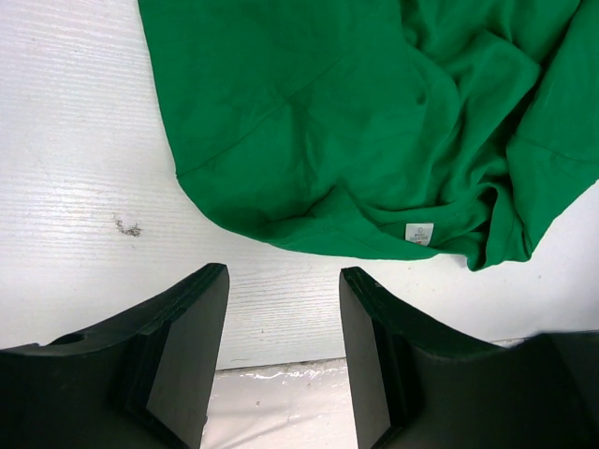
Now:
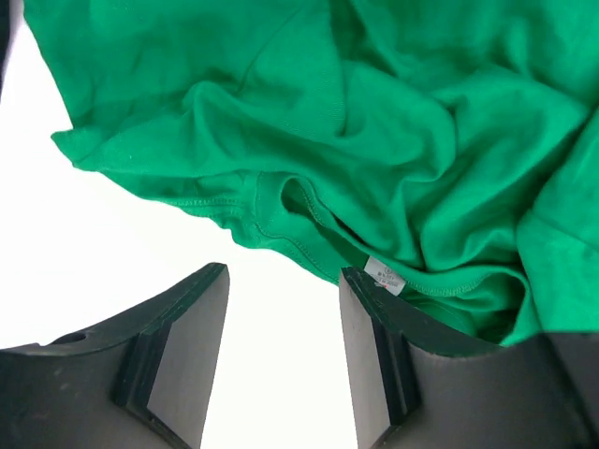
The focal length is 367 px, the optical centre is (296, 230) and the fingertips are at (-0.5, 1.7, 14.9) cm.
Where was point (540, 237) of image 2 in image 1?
[524, 151]
